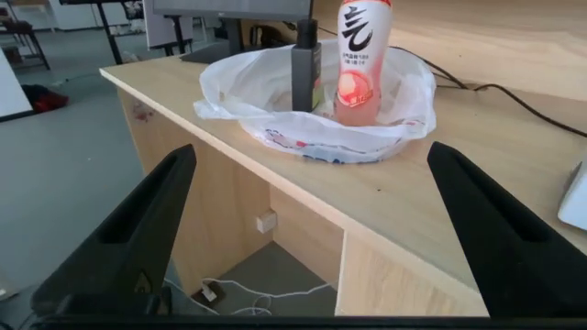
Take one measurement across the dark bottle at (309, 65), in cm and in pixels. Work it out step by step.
Physical span ≈ 4.7 cm
Edges: (292, 65), (320, 65)
Span in the image = 320 - 292 = 28 px
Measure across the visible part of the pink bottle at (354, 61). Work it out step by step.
Physical span ≈ 5.7 cm
Edges: (339, 61), (382, 63)
Span in the image = √((382 - 339)² + (63 - 61)²) = 43 px
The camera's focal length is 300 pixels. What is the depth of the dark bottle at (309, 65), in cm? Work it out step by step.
Distance from the camera = focal length × physical span / span in the image = 300 × 4.7 / 28 = 50.4 cm
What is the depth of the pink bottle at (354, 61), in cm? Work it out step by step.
Distance from the camera = focal length × physical span / span in the image = 300 × 5.7 / 43 = 39.8 cm
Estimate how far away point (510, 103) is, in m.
0.511
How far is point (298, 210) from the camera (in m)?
1.211
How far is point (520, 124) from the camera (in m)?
0.448
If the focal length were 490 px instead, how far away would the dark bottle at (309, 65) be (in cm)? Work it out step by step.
Distance from the camera = focal length × physical span / span in the image = 490 × 4.7 / 28 = 82.2 cm
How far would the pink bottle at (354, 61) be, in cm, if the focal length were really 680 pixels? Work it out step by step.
Distance from the camera = focal length × physical span / span in the image = 680 × 5.7 / 43 = 90.1 cm
